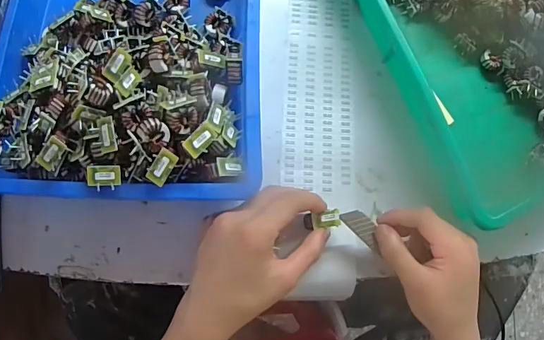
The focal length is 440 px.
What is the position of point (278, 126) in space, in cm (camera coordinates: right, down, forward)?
(0.6, -4.0, 39.7)

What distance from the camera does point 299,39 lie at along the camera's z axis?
414 millimetres

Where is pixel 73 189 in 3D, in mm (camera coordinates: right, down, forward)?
(-156, 20, 316)

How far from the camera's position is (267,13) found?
1.373 ft

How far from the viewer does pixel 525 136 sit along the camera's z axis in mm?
402

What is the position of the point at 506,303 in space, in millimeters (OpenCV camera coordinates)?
(318, 199, 527)

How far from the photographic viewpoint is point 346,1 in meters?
0.428

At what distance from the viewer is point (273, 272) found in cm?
31.5

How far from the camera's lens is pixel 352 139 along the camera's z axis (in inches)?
15.67

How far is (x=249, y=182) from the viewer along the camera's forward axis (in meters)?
0.329

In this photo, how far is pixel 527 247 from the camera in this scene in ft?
1.255

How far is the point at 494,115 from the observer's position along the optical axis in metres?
0.409
